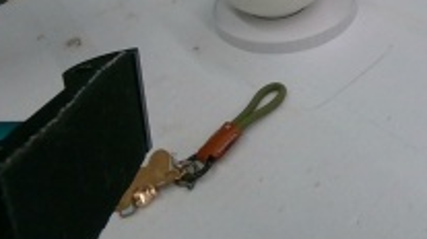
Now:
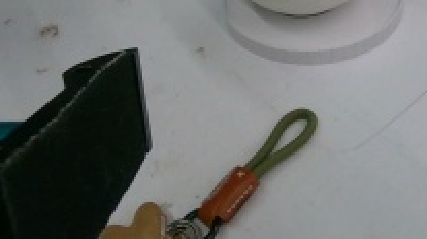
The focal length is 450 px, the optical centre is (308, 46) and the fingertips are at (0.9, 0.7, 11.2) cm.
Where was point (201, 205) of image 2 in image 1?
[198, 150]
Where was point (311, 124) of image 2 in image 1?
[282, 93]
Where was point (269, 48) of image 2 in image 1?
[249, 43]
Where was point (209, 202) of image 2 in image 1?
[204, 147]
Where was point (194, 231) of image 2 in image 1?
[194, 167]
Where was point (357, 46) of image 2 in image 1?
[319, 37]
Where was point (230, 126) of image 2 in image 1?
[219, 99]
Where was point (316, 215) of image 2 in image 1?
[285, 152]
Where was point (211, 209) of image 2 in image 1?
[206, 150]
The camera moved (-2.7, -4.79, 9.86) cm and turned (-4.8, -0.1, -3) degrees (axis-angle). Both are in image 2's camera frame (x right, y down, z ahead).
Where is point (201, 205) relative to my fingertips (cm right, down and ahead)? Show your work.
In image 1: (198, 150)
Lens distortion: small
With the camera's turn undone = (198, 150) rotated by (4.8, 0.1, 3) degrees = (196, 105)
Shift in y = 105 - 205 = -100 px
Pixels from centre = 105 - 46 = 59 px
Depth = (focal length * move down - pixels from centre * move ahead) / shift = (450 * (-4.79) - 59 * 9.86) / (-100) = (-2155.5 - 581.74) / (-100) = -2737.24 / (-100) = 27.4 cm
Right of the camera = (x - centre x) * depth / focal length = (201 - 308) * 27.4 / 450 = -6.5 cm
Down from the camera = (y - centre y) * depth / focal length = (205 - 46) * 27.4 / 450 = 9.7 cm
Offset = (right, down, depth) - fingertips = (-6.5, 9.7, 27.4) - (0.9, 0.7, 11.2) = (-7.4, 9.0, 16.2) cm
Would the fingertips close on that exact spot? no
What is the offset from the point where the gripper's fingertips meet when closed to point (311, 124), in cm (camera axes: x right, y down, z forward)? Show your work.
In image 1: (282, 93)
Lens distortion: small
With the camera's turn undone = (282, 93) rotated by (4.8, 0.1, 3) degrees = (281, 54)
Shift in y = 54 - 124 = -70 px
Pixels from centre = 54 - 46 = 8 px
Depth = (focal length * move down - pixels from centre * move ahead) / shift = (450 * (-4.79) - 8 * 9.86) / (-70) = (-2155.5 - 78.88) / (-70) = -2234.38 / (-70) = 31.9 cm
Right of the camera = (x - centre x) * depth / focal length = (311 - 308) * 31.9 / 450 = 0.2 cm
Down from the camera = (y - centre y) * depth / focal length = (124 - 46) * 31.9 / 450 = 5.5 cm
Offset = (right, down, depth) - fingertips = (0.2, 5.5, 31.9) - (0.9, 0.7, 11.2) = (-0.7, 4.8, 20.7) cm
Would the fingertips close on that exact spot? no
